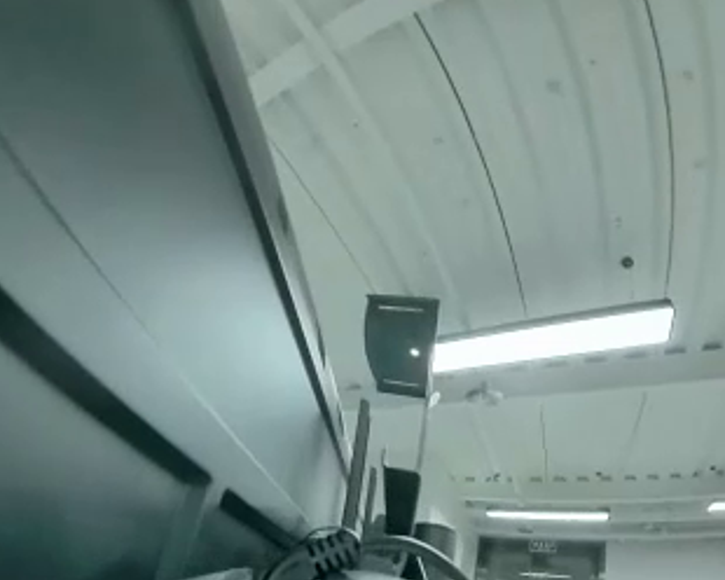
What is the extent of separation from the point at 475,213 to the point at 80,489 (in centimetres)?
165.4

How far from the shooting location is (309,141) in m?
1.47

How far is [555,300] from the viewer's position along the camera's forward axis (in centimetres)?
177.0

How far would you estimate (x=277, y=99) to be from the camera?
53.10 inches

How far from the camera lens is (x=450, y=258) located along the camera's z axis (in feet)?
5.69

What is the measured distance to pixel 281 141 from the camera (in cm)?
147.6

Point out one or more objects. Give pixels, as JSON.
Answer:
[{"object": "bundled black cable", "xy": [323, 555]}]

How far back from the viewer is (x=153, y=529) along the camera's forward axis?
0.307 ft

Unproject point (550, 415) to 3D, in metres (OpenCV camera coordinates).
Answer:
(1.418, 0.828, 2.432)

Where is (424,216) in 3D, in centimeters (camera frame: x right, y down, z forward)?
(27.0, -32.3, 162.5)

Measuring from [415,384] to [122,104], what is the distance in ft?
2.08

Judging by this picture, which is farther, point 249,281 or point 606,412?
point 606,412

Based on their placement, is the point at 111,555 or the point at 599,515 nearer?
the point at 111,555

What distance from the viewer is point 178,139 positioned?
13.6 cm

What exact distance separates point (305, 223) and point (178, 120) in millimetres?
1635

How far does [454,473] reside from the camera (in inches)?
137.23

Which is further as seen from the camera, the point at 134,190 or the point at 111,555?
the point at 134,190

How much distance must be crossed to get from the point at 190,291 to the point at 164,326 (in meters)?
0.02
